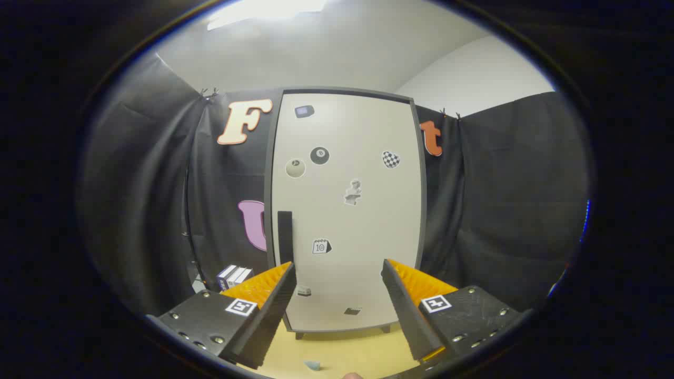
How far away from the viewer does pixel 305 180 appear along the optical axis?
0.35 meters

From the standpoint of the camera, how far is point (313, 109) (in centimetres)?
35.0

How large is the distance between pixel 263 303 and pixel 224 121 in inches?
39.97

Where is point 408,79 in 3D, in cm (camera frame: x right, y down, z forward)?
(83.6, -166.8, 154.5)

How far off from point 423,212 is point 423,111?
79.1 centimetres

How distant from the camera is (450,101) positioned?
1035mm

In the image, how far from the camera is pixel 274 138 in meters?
0.34

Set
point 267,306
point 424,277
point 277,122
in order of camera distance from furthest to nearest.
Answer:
point 277,122 → point 424,277 → point 267,306

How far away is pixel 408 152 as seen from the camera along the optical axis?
0.37 m

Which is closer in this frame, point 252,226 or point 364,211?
point 364,211

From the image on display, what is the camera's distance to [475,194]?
847mm

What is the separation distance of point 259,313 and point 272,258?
28.9 centimetres

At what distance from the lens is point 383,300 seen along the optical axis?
0.36 m

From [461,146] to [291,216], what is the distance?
1.11 meters

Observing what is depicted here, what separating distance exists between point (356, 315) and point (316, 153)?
47.1 cm

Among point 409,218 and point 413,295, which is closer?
point 413,295

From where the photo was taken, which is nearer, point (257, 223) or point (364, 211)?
point (364, 211)

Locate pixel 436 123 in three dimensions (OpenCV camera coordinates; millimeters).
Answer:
(551, -489, 814)

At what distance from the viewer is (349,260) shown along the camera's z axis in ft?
1.15

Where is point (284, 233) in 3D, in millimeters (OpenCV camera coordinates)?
(-116, 87, 327)

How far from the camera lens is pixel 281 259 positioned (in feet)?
1.05

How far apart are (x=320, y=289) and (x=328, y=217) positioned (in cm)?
19.9

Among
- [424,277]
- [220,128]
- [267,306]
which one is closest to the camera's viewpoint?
[267,306]
